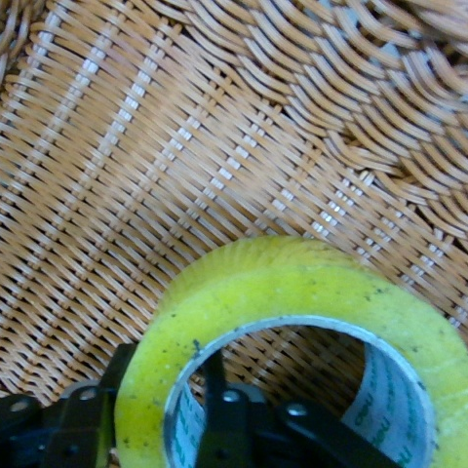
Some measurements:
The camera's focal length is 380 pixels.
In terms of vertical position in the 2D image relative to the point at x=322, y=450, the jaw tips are further up.
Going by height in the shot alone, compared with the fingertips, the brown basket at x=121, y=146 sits higher.
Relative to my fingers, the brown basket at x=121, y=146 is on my left.
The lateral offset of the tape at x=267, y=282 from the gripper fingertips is 3.1 centimeters right.
